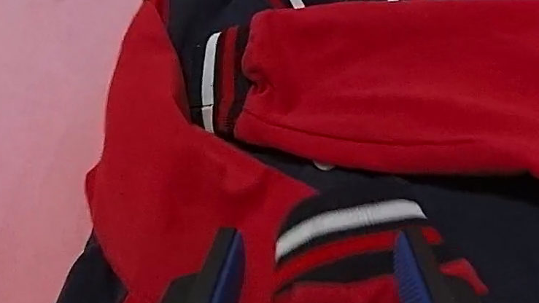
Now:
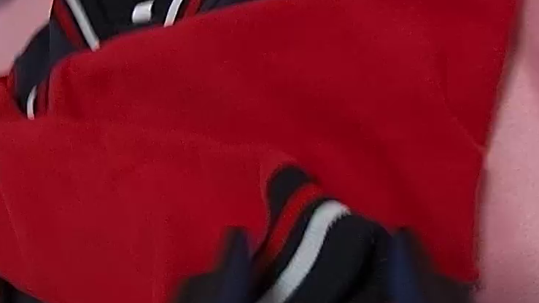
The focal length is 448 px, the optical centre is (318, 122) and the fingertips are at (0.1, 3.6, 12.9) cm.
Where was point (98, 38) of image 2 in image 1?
[304, 3]
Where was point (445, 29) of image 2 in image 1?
out of view
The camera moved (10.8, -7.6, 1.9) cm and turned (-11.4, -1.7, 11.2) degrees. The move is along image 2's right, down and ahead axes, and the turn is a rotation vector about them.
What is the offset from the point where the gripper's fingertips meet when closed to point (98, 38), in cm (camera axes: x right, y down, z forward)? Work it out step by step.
In image 1: (304, 3)
Lens distortion: too large to triangulate
Estimated depth ≈ 23.5 cm
Right of the camera ≈ -12.8 cm
Down from the camera ≈ -4.9 cm
Offset = (right, down, depth) − fingertips = (-12.8, -4.9, 23.5) − (0.1, 3.6, 12.9) = (-12.9, -8.5, 10.6) cm
Between the fingers? no
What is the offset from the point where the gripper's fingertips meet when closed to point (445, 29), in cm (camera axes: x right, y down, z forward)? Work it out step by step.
In image 1: out of view, so can't triangulate
Estimated depth ≈ 13.9 cm
Right of the camera ≈ 4.1 cm
Down from the camera ≈ -3.0 cm
Offset = (right, down, depth) − fingertips = (4.1, -3.0, 13.9) − (0.1, 3.6, 12.9) = (4.0, -6.6, 1.0) cm
Between the fingers? no
